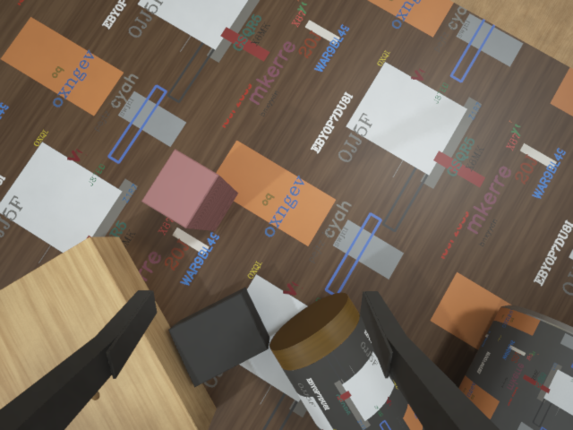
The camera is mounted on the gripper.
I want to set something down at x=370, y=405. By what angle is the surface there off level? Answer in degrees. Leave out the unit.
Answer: 12
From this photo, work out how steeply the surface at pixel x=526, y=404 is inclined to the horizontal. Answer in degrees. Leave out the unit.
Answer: 44
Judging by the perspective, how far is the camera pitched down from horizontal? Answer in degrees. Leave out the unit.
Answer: 86
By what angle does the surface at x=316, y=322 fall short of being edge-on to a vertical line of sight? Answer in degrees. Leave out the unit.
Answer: 0
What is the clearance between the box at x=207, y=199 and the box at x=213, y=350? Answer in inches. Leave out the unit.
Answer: 2.2
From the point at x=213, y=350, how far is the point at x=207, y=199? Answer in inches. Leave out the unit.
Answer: 4.7
